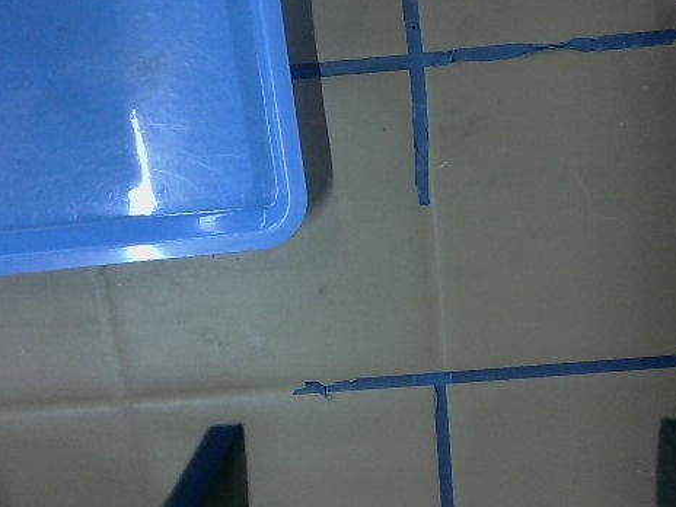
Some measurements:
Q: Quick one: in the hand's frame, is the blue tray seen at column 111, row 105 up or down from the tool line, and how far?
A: Up 9.0 centimetres.
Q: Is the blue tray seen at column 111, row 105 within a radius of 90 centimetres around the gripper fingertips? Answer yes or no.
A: Yes.
